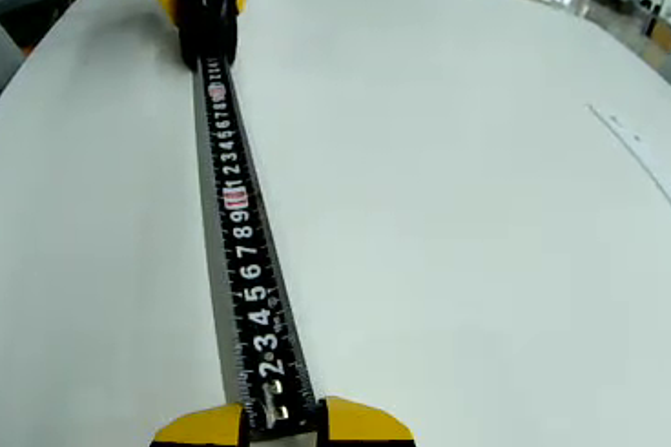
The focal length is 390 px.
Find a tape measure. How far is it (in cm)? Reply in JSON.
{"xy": [248, 292], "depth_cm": 14.6}
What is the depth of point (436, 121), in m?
0.24
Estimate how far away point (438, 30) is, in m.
0.38
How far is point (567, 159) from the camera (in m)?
0.22
